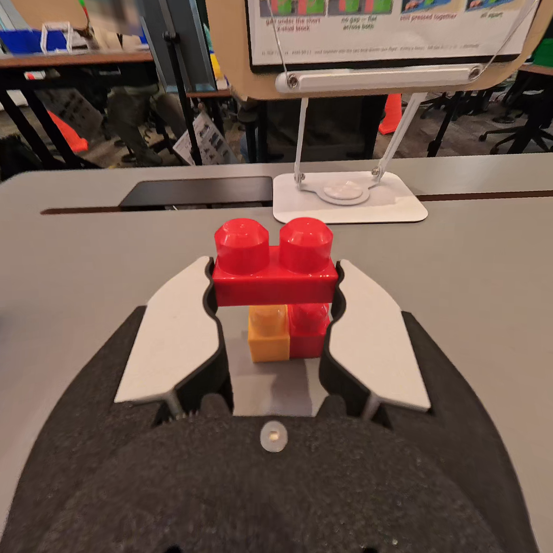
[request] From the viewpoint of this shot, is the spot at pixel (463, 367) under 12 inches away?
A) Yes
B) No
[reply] A) Yes
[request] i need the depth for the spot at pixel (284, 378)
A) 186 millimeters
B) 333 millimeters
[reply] A) 186 millimeters
